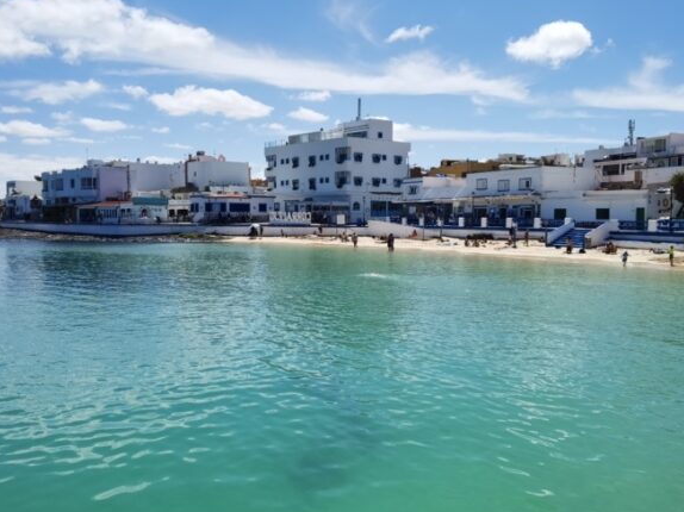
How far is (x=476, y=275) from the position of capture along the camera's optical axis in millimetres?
43390

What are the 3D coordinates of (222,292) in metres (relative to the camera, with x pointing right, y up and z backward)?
(-6.73, -2.04, -34.86)

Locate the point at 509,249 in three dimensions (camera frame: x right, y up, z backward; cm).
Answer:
(1641, 64, -6088)

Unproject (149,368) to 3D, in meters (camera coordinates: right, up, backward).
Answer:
(-5.58, -3.27, -18.00)

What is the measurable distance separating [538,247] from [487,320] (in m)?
37.2

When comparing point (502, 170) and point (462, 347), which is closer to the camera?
point (462, 347)

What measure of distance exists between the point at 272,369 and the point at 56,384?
574 centimetres

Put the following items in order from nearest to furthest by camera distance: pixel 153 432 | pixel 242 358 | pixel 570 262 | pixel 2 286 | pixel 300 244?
1. pixel 153 432
2. pixel 242 358
3. pixel 2 286
4. pixel 570 262
5. pixel 300 244

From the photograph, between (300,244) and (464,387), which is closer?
(464,387)

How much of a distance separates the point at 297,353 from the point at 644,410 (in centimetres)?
1010

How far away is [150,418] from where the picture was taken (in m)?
13.7

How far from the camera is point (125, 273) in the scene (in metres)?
44.2

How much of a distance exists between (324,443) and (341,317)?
14040 millimetres

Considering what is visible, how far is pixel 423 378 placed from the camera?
56.2 feet

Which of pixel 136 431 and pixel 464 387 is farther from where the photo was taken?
pixel 464 387

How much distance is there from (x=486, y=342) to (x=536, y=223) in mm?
46985

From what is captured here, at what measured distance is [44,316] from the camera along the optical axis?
87.1 feet

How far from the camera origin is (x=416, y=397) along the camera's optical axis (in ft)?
50.6

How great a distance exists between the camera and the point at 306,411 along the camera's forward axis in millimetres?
14398

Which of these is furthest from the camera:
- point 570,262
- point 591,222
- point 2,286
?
point 591,222

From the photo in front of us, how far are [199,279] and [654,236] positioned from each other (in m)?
39.4

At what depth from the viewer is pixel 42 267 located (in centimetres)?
4880

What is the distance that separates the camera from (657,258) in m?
49.6
